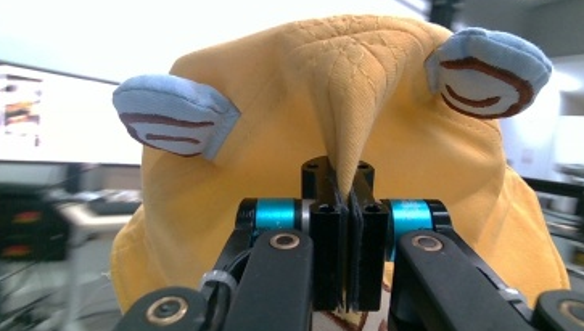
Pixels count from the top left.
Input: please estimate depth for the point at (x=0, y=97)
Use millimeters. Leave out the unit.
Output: 1250
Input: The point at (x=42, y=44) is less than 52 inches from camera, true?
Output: No.
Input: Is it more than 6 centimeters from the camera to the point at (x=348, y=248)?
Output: Yes.
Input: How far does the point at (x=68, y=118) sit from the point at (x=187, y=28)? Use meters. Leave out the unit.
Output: 1.276
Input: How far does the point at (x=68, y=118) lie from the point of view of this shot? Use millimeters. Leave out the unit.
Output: 1400
